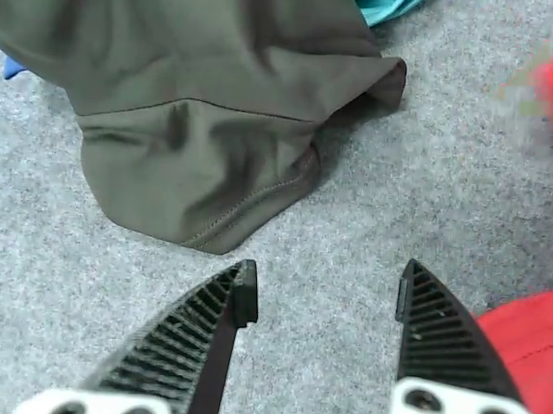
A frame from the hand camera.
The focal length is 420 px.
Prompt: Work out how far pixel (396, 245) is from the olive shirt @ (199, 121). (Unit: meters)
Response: 0.109 m.

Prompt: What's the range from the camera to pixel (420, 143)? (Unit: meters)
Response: 0.206 m.

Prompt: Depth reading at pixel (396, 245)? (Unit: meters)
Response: 0.204 m.

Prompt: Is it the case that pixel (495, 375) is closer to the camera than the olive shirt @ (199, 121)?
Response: Yes.

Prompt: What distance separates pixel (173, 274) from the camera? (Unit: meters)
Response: 0.221 m.

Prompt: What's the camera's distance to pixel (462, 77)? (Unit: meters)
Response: 0.205 m.

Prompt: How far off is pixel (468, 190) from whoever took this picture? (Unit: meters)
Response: 0.201 m.

